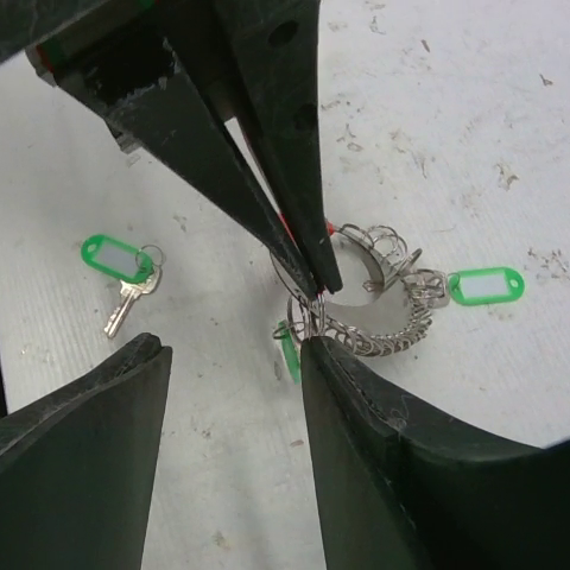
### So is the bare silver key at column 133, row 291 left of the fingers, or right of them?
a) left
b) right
a) left

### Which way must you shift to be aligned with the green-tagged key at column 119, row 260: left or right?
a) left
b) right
a) left

